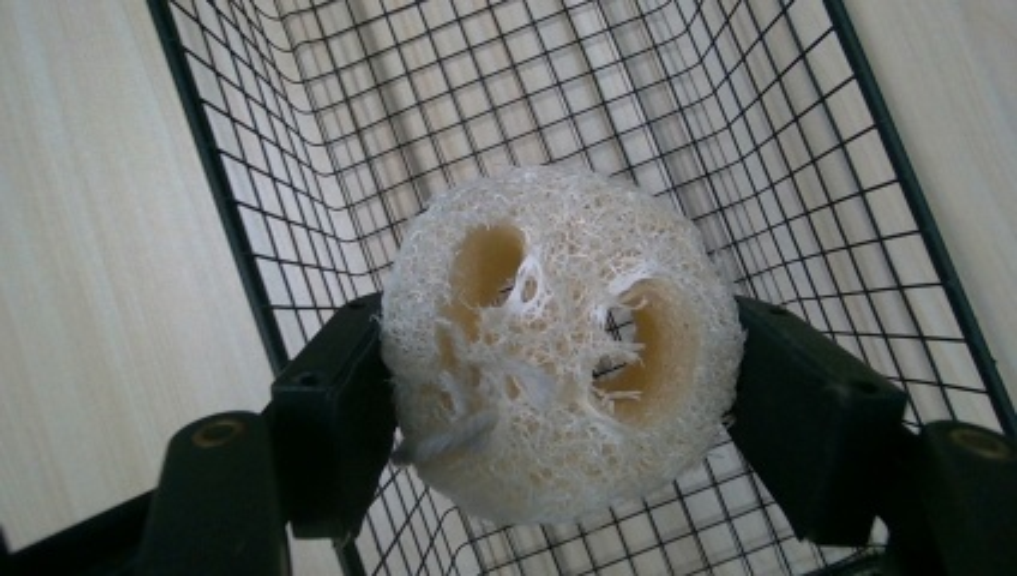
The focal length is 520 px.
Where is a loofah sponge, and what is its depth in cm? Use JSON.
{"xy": [545, 253], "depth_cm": 7.4}
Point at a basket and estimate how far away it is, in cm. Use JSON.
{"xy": [360, 102], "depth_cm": 19.9}
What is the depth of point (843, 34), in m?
0.119
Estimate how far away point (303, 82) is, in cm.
20.0
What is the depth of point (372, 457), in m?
0.079
